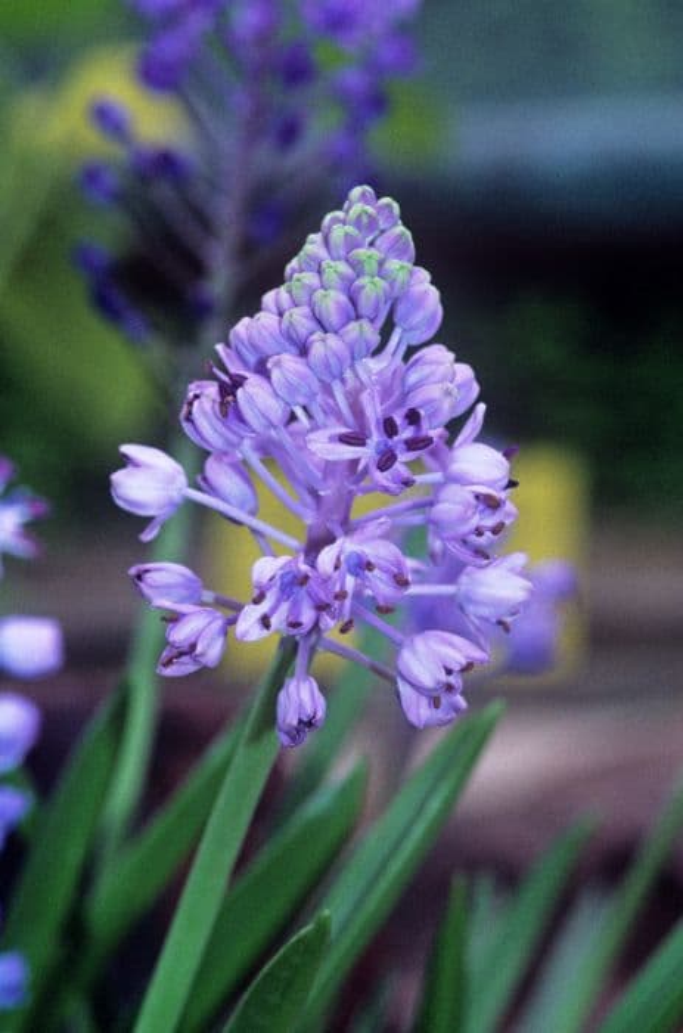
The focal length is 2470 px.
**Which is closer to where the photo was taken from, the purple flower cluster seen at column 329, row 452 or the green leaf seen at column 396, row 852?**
the purple flower cluster

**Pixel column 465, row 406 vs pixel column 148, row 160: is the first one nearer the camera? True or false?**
true

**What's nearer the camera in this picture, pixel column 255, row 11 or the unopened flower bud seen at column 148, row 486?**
the unopened flower bud seen at column 148, row 486

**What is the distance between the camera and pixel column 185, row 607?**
0.355 m

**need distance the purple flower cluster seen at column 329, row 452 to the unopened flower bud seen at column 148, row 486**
0.028 m

